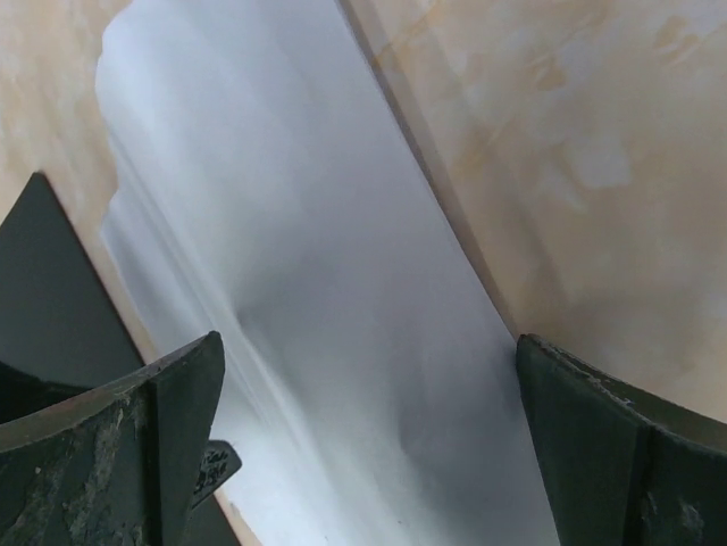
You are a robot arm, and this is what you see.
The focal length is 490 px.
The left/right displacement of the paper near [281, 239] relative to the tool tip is 3.4 centimeters left.
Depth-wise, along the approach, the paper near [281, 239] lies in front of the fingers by 4.8 centimeters.
